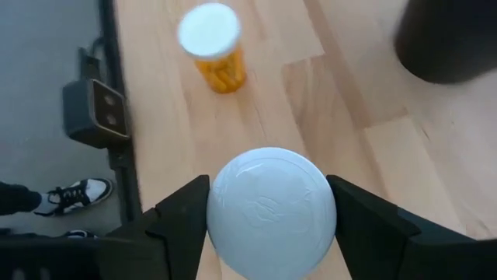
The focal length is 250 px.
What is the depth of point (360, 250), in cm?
7.9
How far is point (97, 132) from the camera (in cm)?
19.2
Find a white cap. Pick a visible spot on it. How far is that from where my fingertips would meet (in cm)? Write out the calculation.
Where the fingertips would meet: pixel (271, 184), depth ≈ 10.9 cm
White cap: pixel (210, 29), depth ≈ 17.9 cm
Forward = object depth - fingertip depth = 17.9 - 10.9 = 7.0 cm
Right of the fingertips ≈ -3.7 cm
Down from the fingertips ≈ -9.7 cm
Distance = √(forward² + right² + down²) = √(7.0² + (-3.7)² + (-9.7)²) = 12.5 cm
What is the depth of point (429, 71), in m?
0.204
